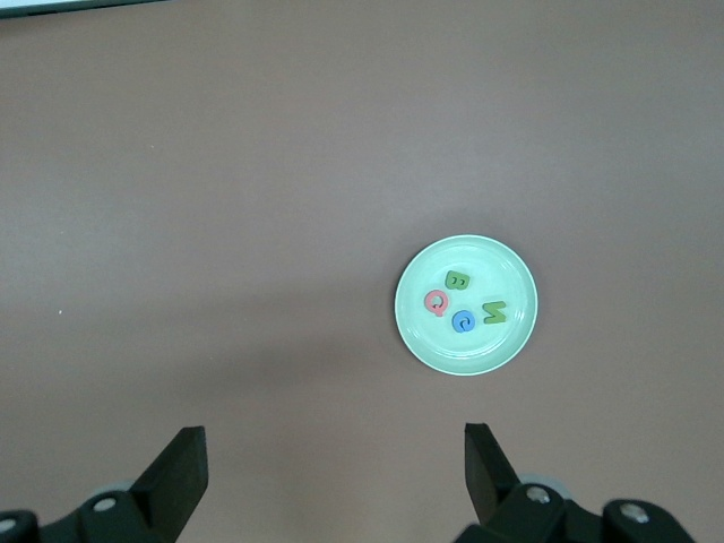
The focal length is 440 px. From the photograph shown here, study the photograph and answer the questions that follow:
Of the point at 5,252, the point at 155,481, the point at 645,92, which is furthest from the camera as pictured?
the point at 5,252

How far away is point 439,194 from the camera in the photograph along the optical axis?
2.020 feet

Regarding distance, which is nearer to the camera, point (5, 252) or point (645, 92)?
point (645, 92)

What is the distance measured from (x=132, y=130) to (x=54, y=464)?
1.712ft

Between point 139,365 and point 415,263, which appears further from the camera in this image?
point 139,365

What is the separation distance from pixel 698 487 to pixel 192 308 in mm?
794

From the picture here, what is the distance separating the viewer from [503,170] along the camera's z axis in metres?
0.610

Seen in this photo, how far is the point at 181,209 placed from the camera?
2.058 ft

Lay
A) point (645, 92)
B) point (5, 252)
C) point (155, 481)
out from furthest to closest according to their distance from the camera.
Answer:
point (5, 252) > point (645, 92) > point (155, 481)

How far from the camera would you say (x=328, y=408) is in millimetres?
649

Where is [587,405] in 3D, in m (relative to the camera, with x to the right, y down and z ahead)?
(0.327, 0.194, 0.638)

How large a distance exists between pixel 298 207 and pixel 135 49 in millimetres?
317

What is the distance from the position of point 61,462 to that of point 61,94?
549mm

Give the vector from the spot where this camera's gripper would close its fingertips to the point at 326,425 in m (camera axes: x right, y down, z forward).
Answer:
(-0.047, 0.168, 0.488)

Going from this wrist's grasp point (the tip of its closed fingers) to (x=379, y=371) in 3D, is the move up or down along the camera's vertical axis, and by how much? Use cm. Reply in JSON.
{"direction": "down", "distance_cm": 8.4}

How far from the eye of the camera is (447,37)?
23.43 inches

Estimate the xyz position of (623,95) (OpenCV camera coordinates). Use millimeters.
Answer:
(356, -244, 596)

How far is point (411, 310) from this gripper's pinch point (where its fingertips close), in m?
0.466

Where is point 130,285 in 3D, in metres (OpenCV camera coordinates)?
(-0.344, 0.018, 0.640)

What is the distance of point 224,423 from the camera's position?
25.80 inches

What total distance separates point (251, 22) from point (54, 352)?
0.562 meters

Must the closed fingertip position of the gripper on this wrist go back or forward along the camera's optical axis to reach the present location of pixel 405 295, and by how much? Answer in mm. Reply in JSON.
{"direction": "forward", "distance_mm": 452}

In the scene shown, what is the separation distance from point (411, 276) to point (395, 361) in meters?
0.129

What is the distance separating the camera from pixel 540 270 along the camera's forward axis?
622 millimetres

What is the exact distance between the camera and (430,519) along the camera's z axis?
26.03 inches

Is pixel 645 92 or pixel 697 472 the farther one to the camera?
pixel 697 472

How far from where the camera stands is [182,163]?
2.037 ft
